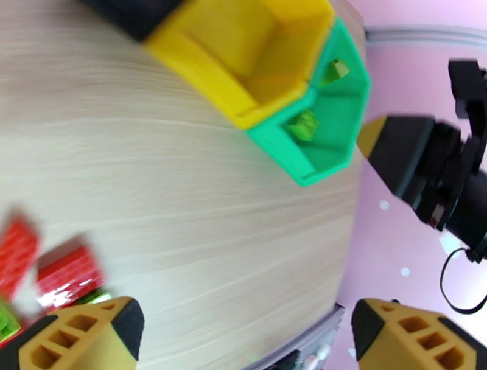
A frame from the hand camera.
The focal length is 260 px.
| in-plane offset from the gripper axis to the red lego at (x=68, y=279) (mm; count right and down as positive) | [-141, 48] |
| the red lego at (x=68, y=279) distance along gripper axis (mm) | 46 |
